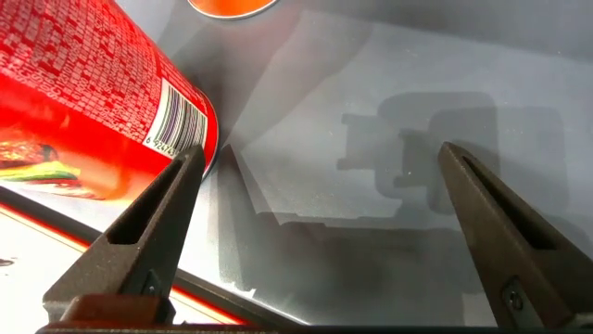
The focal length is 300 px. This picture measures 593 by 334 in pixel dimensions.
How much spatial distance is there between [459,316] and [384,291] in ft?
0.090

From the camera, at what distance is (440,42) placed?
0.431 feet

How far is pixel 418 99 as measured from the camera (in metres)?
0.130

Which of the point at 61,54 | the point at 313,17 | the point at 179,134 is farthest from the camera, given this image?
the point at 313,17

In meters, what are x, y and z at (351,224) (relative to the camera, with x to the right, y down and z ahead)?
(0.023, 0.024, 0.127)

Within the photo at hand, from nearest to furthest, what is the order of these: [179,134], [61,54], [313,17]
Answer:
[61,54] → [179,134] → [313,17]

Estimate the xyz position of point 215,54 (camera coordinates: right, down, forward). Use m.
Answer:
(-0.041, -0.058, 0.156)

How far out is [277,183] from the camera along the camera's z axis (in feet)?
0.449

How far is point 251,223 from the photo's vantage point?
0.449 feet

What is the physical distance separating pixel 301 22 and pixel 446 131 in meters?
0.084

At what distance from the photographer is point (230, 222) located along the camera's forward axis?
139 mm

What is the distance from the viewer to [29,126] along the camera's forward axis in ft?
0.243

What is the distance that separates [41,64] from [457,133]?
5.32 inches

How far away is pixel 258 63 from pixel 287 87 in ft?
0.066

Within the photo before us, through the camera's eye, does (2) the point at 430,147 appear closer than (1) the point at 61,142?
No

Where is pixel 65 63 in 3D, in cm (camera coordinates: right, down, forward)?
(-5.5, -2.5, 7.4)

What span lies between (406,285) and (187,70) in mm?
143

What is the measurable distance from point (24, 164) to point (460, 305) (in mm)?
147

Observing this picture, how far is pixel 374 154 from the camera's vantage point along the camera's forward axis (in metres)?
0.130

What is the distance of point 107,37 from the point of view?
3.23 inches

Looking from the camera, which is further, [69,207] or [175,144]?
[69,207]

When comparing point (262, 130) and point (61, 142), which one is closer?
point (61, 142)

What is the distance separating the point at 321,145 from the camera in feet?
0.444
